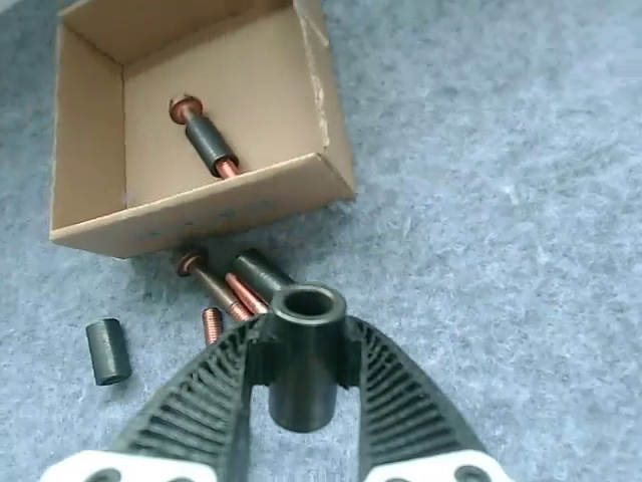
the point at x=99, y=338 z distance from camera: 10 in
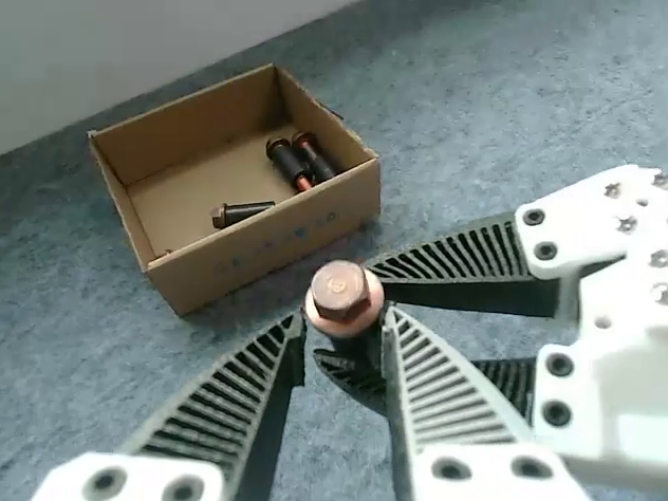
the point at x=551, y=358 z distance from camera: 4 in
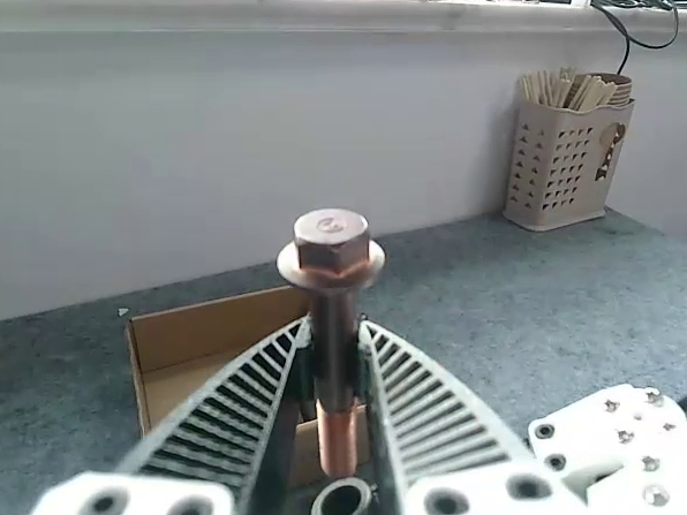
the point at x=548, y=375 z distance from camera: 17 in
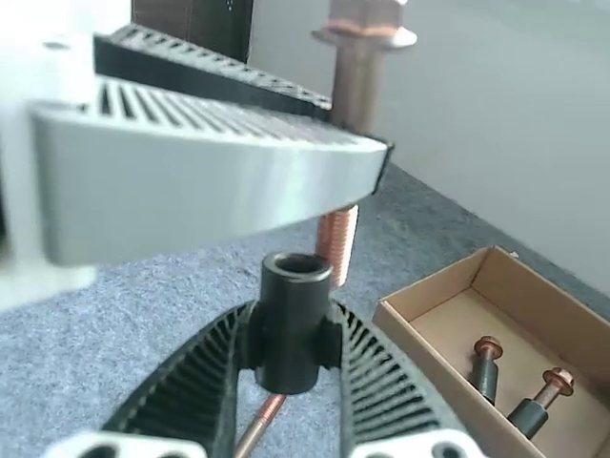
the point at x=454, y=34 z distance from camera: 19 in
